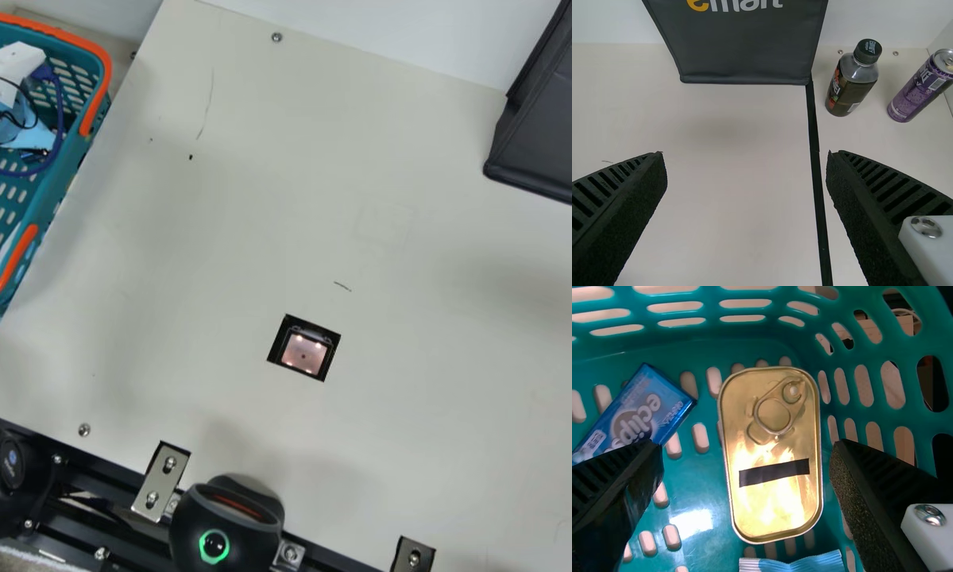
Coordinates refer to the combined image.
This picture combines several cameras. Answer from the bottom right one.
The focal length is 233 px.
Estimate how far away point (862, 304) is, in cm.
9.9
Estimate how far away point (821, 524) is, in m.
0.197
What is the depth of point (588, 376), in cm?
15.1
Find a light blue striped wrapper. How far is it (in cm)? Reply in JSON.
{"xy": [804, 562], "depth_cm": 17.9}
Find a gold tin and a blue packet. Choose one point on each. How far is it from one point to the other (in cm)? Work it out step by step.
Gold tin: at (772, 509), depth ≈ 13.8 cm
Blue packet: at (644, 410), depth ≈ 13.9 cm
Difference across the image ≈ 9.7 cm
Depth difference = 13.9 - 13.8 = 0.1 cm
Straight-line distance = √(difference across the image² + depth difference²) = √(9.7² + 0.1²) = 9.7 cm
